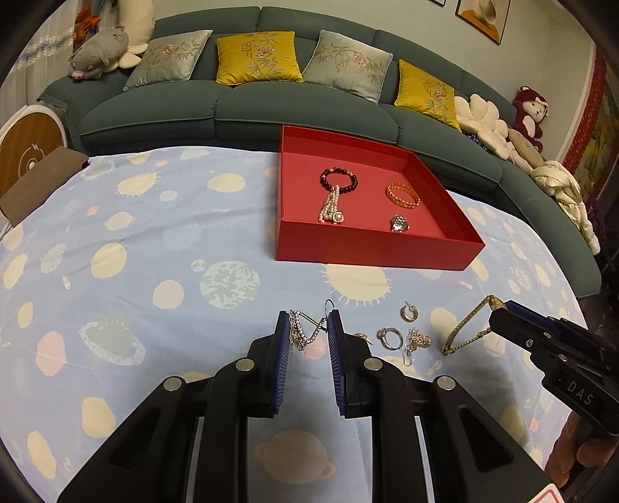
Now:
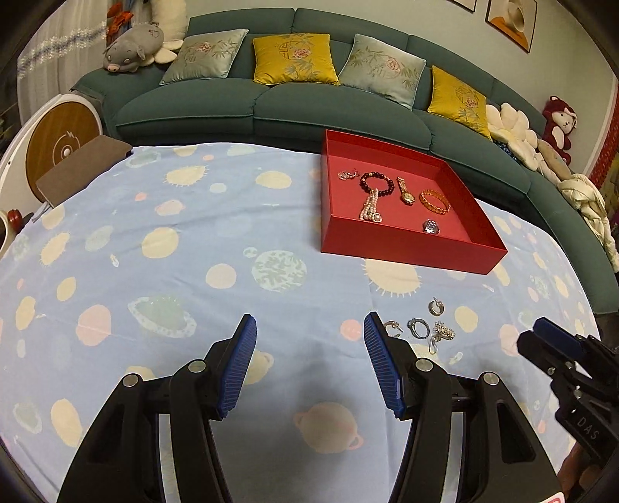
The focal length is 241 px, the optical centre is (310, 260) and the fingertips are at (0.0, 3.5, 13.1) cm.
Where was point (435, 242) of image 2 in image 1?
[404, 240]
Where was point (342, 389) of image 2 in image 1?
[306, 414]
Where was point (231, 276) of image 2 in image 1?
[179, 294]
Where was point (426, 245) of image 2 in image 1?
[394, 245]
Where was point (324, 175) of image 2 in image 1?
[279, 175]
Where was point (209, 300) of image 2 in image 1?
[156, 322]
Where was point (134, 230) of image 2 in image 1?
[85, 248]
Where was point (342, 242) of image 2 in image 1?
[298, 247]
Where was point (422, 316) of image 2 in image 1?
[393, 324]
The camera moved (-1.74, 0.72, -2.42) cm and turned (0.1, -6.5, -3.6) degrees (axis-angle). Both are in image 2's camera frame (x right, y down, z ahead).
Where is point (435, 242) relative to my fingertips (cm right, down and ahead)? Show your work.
Same point in image 1: (404, 240)
Lens distortion: too large to triangulate
Estimated depth ≈ 22.4 cm
Right of the camera ≈ 12.8 cm
Down from the camera ≈ -1.9 cm
Offset = (right, down, depth) − fingertips = (12.8, -1.9, 22.4) − (0.0, 3.5, 13.1) = (12.8, -5.4, 9.3) cm
Between the fingers? no
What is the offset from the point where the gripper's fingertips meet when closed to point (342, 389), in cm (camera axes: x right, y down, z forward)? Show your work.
Same point in image 1: (306, 414)
Lens distortion: too large to triangulate
Estimated depth ≈ 16.2 cm
Right of the camera ≈ 2.4 cm
Down from the camera ≈ 9.8 cm
Offset = (right, down, depth) − fingertips = (2.4, 9.8, 16.2) − (0.0, 3.5, 13.1) = (2.4, 6.3, 3.1) cm
Between the fingers? no
